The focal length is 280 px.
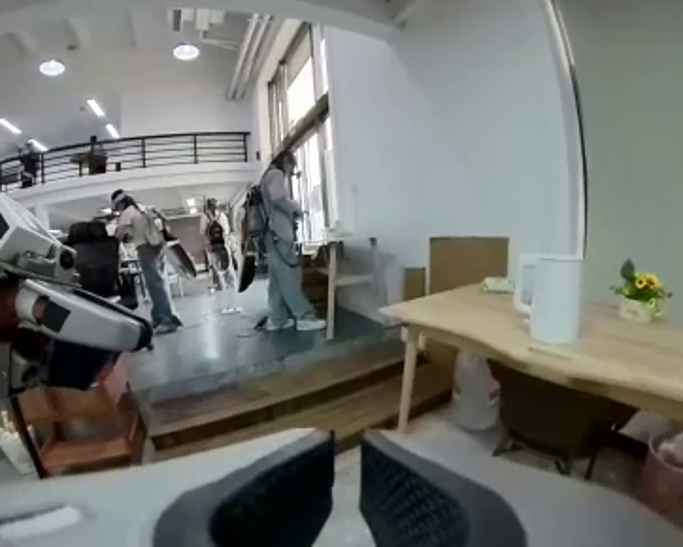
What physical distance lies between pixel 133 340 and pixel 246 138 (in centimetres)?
794.9

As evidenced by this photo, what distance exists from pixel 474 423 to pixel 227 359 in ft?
5.238

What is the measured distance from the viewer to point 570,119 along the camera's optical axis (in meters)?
1.115

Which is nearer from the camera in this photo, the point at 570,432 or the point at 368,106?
the point at 570,432

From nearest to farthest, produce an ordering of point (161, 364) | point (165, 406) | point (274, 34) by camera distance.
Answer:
point (165, 406)
point (161, 364)
point (274, 34)

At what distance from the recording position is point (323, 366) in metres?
1.871

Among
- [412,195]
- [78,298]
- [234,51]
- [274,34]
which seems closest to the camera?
[78,298]

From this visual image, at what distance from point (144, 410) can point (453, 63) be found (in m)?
2.922

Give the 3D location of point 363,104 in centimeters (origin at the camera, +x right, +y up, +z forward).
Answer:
(20.5, 162.2, 253.0)

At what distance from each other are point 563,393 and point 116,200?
11.299 ft

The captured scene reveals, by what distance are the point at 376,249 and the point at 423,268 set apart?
384mm

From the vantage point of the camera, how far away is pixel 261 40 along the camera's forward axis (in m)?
4.715

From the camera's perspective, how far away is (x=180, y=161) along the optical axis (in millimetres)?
6180

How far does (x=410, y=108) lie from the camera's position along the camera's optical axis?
200.2 centimetres

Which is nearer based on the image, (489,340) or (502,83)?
(489,340)

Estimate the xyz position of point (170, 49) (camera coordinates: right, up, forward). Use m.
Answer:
(-4.190, 5.577, 5.466)

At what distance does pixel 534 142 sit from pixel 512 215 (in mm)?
411

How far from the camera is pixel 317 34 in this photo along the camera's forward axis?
3724 millimetres

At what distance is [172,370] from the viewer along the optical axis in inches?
65.85

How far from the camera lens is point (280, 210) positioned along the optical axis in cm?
211.6

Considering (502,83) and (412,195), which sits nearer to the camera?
(502,83)

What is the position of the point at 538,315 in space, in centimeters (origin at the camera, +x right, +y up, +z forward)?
(56.7, -11.7, 71.9)

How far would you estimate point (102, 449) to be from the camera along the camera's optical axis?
3.585ft
